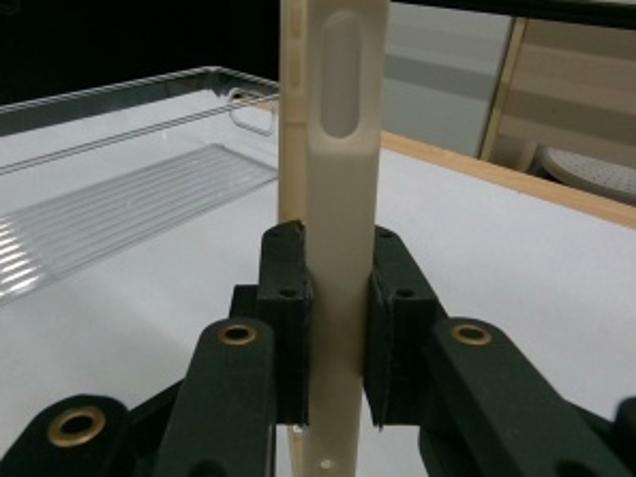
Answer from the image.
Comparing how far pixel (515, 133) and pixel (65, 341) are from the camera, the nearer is pixel (65, 341).
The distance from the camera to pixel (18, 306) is 239 millimetres.
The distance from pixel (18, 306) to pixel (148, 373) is 92 millimetres.
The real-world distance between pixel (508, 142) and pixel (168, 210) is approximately 1387 millimetres.
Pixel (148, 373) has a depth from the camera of 209 millimetres.
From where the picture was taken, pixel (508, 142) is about 1491 millimetres away.
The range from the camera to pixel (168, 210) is 328 millimetres.
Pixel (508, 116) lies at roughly 1409 millimetres from the camera.
